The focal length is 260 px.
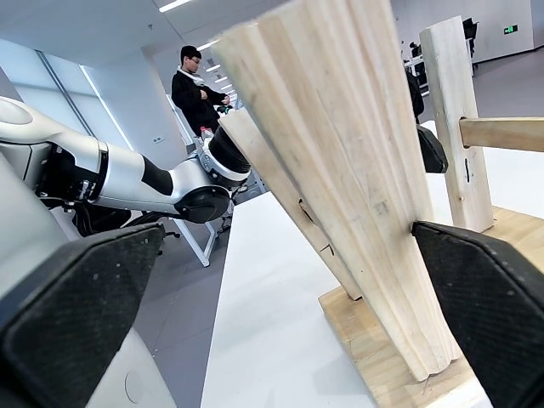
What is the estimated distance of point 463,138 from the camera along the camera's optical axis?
26.1 centimetres

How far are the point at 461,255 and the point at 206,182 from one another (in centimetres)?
30.3

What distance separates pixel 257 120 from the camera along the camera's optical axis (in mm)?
72

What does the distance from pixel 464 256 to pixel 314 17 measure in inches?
2.94

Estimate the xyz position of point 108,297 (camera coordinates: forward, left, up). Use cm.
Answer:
(6.8, 4.6, -2.1)

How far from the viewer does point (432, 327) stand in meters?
0.13

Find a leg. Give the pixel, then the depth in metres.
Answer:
[340,170], 0.085 metres

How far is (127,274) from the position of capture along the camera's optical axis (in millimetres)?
77

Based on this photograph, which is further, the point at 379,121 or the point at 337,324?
the point at 337,324

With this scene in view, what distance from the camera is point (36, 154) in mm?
228

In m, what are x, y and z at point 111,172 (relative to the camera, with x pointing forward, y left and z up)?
(0.272, 0.180, 0.046)

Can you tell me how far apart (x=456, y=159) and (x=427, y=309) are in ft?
0.69

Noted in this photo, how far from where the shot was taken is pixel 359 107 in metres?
0.08

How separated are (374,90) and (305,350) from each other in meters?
0.27

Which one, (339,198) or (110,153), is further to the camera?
(110,153)

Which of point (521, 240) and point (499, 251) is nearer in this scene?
point (499, 251)

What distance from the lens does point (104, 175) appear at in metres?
0.27

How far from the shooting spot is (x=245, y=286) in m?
0.43
